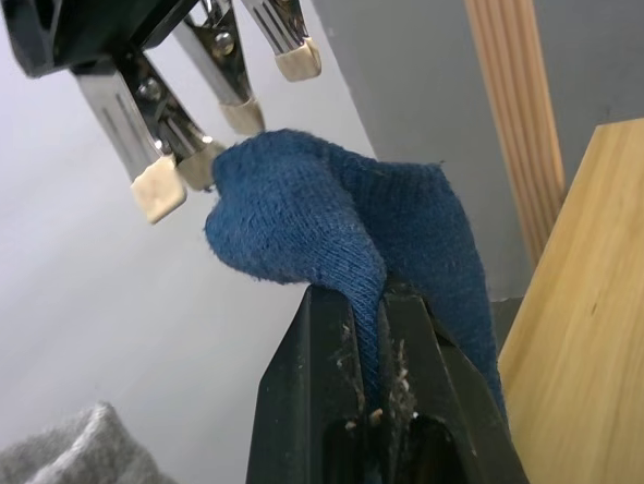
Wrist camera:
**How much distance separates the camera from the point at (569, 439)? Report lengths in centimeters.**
Around 20.1 centimeters.

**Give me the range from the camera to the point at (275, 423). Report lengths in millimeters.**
The camera is 61 millimeters from the point at (275, 423).

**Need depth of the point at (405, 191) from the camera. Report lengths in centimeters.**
11.1 centimeters, roughly.

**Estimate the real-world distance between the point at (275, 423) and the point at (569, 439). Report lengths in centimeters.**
Approximately 19.8 centimeters.

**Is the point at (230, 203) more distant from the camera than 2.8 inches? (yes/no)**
Yes

